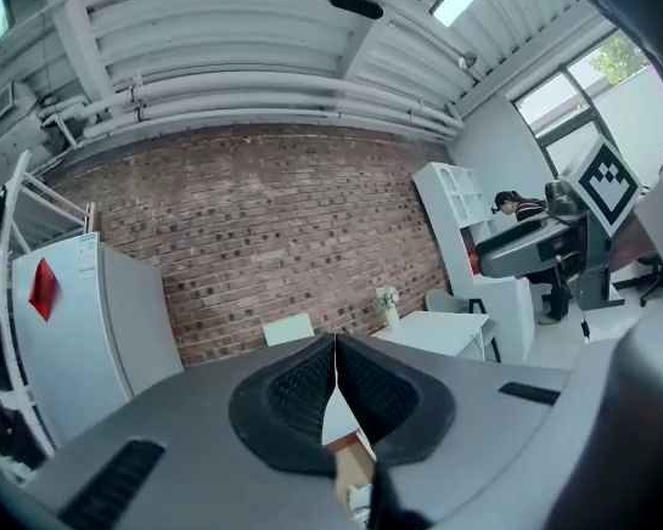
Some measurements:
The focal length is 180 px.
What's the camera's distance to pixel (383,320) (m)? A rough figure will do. 1.4m
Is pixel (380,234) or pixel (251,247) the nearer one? pixel (251,247)
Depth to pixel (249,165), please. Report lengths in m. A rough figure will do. 1.2m
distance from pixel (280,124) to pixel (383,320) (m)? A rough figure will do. 1.8m
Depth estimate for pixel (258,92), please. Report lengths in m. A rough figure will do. 1.0m
